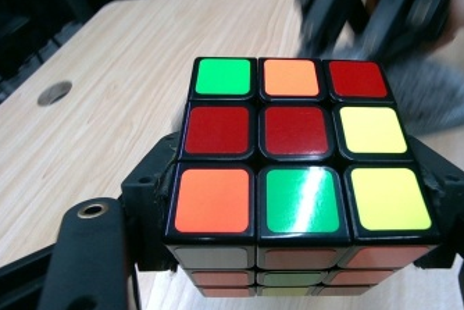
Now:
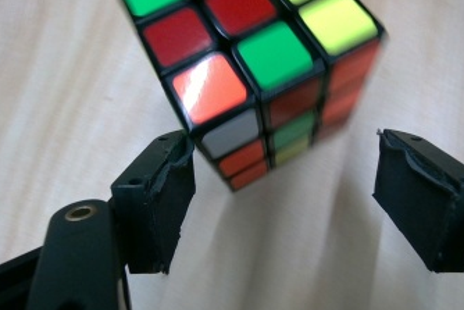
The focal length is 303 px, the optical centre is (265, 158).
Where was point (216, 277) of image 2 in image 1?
out of view
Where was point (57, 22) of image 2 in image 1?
hidden
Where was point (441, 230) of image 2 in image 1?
on the gripper
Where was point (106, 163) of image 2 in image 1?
out of view
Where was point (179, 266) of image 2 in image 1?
out of view
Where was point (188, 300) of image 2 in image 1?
out of view
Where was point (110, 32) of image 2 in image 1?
hidden
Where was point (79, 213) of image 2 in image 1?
on the gripper
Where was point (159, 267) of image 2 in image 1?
on the gripper
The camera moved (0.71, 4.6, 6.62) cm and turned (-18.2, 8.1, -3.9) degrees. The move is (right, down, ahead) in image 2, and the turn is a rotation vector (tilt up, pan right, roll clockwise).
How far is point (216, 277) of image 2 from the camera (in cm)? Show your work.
Match in image 1: out of view, so can't triangulate
Depth by eye ~ 11.3 cm
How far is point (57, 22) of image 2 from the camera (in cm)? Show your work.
Match in image 1: hidden, so can't triangulate
Depth by eye ~ 16.0 cm
